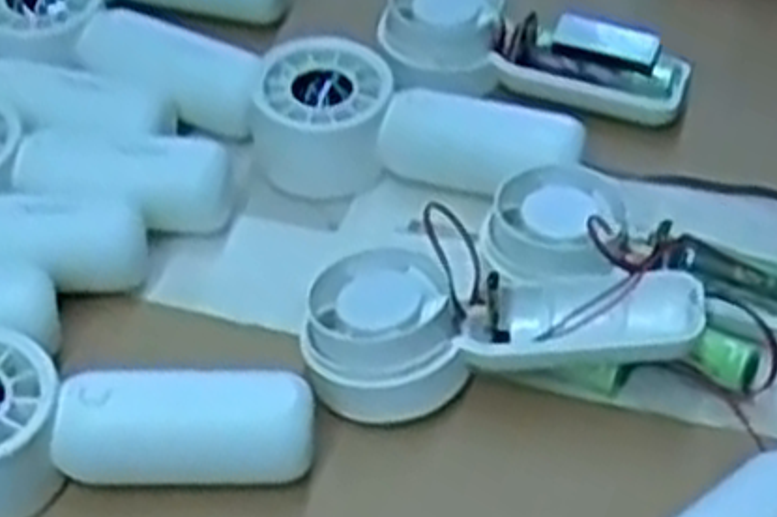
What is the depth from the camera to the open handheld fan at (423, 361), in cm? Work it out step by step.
Opposite edges: (299, 335), (701, 335)
True size parallel to the image plane: about 11.4 cm
Size in the image = 701 - 299 = 402 px
Focal length: about 1400 px
Distance from the camera = focal length * true size / size in the image = 1400 * 11.4 / 402 = 39.7 cm
